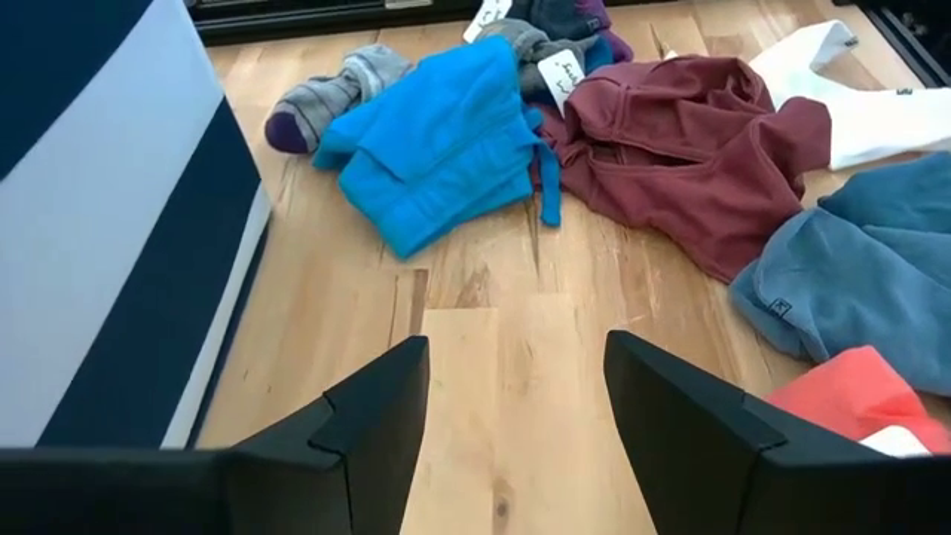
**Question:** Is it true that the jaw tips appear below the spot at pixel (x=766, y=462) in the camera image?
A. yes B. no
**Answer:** B

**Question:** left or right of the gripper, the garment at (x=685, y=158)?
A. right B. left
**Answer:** A

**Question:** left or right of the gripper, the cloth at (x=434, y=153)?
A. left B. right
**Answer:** A

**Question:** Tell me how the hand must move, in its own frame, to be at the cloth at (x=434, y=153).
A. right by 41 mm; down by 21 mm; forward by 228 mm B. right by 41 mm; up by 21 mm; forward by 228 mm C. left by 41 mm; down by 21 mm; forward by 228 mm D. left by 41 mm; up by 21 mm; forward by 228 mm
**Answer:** D

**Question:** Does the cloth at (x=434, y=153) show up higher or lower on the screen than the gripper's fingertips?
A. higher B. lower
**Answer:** A

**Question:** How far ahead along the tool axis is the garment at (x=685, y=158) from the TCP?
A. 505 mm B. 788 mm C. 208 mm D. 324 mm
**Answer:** C

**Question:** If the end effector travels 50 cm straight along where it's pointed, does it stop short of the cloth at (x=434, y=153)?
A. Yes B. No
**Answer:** B

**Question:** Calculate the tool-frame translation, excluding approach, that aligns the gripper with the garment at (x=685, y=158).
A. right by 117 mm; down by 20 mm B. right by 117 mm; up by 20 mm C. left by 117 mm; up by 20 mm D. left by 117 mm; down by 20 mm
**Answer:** B

